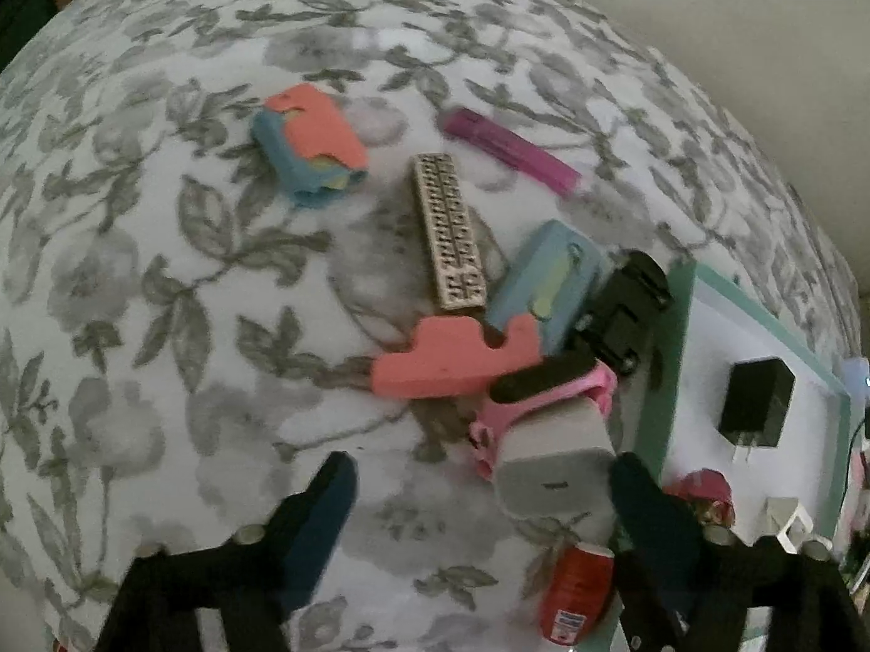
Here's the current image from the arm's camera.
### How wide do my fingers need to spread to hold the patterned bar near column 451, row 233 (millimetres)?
Close to 22 millimetres.

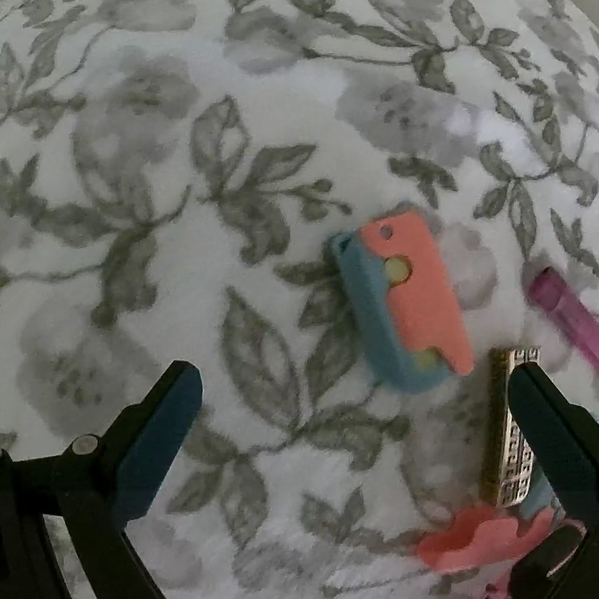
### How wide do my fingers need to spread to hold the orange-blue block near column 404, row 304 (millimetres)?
Close to 41 millimetres.

